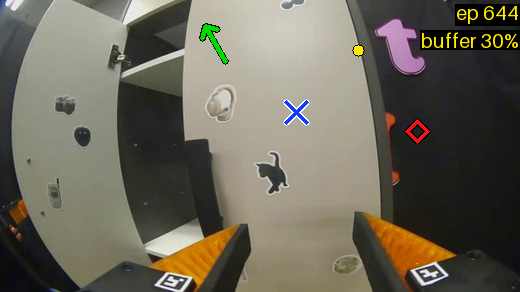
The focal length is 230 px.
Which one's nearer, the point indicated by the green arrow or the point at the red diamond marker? the point indicated by the green arrow
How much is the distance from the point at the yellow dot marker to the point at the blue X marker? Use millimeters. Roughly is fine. 125 mm
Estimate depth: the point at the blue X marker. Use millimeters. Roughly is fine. 262 mm
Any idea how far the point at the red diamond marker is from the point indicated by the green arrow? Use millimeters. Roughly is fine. 767 mm
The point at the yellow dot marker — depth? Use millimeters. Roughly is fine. 237 mm
